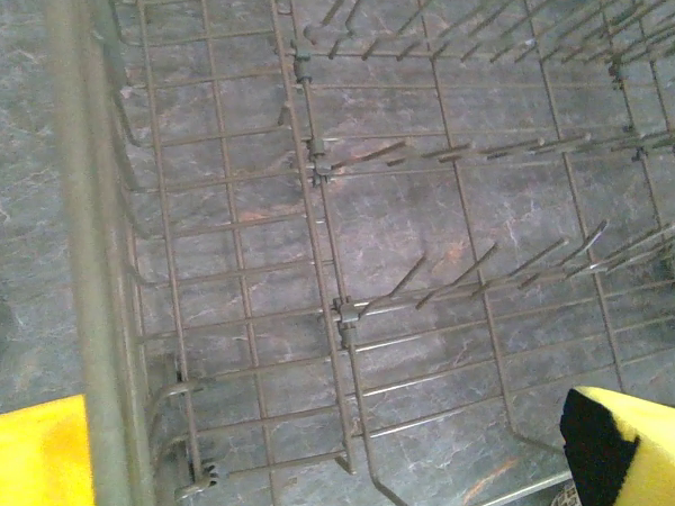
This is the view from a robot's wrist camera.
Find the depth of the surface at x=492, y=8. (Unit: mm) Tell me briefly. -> Somewhere near 425 millimeters.
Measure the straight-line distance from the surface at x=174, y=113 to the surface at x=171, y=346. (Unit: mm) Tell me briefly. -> It comes to 163 millimeters.
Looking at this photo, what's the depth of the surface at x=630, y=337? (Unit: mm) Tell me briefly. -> Somewhere near 400 millimeters.
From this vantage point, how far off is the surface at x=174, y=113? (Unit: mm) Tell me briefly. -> 313 millimeters.
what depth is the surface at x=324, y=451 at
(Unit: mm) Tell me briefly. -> That's 303 millimeters.
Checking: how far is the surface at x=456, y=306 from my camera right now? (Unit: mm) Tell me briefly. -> Around 353 millimeters.
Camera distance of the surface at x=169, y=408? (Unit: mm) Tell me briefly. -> Around 279 millimeters.
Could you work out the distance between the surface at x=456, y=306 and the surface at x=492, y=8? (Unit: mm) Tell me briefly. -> Straight line: 296 millimeters.
